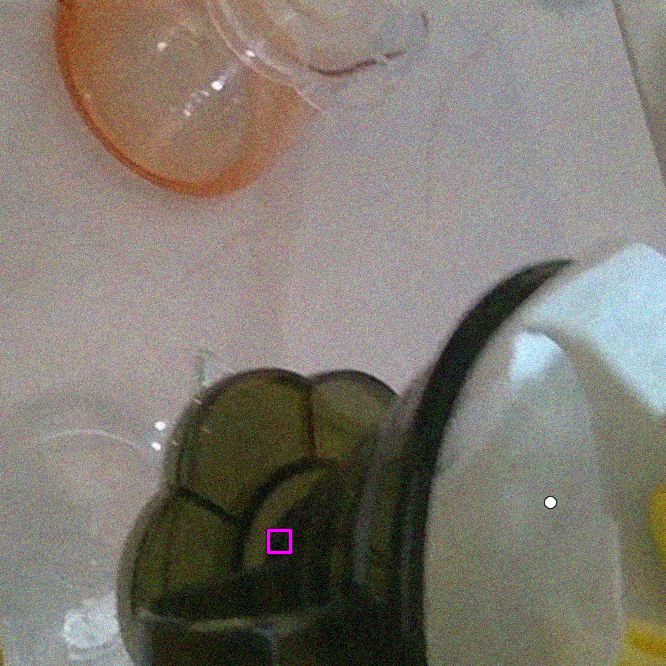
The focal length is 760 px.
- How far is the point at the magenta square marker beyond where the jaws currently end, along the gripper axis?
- Close to 5.5 cm.
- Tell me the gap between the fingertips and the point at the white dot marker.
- Around 3.9 cm to the point at the white dot marker.
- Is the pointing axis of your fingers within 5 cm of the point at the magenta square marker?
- Yes
